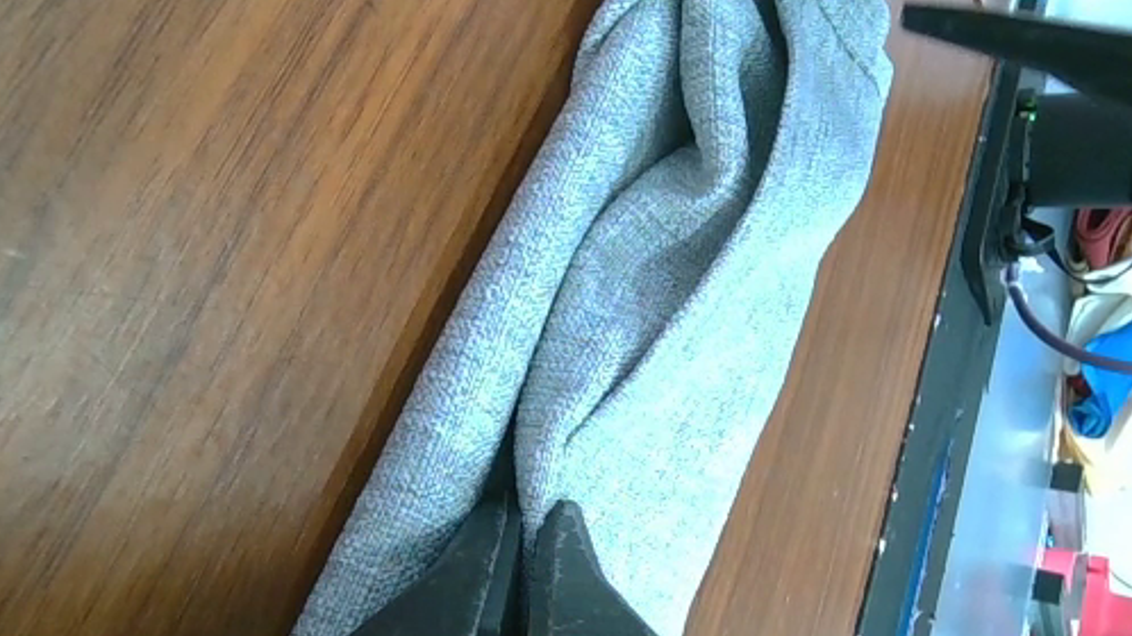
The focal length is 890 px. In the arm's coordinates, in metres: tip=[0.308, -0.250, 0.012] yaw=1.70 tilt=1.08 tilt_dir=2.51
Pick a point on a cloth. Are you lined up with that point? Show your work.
Cloth: pixel (621, 328)
Spot straight below the gripper: (490, 504)
Gap right in the image ≈ 0.012 m
Gap up in the image ≈ 0.032 m
Image right, in the arm's axes = (cos(yaw), sin(yaw)) = (cos(1.70), sin(1.70)) = (-0.129, 0.992)
Image up, in the arm's axes = (-sin(yaw), cos(yaw)) = (-0.992, -0.129)
Move = gap right * image right + gap up * image up = 0.012 * (-0.129, 0.992) + 0.032 * (-0.992, -0.129) = (-0.033, 0.008) m
New position = tip + move = (0.308, -0.250) + (-0.033, 0.008) = (0.275, -0.242) m
Distance to move = sqrt((-0.033)^2 + 0.008^2) = 0.034 m
Lined up (within 0.02 m)? 0.034 >= 0.02, so no
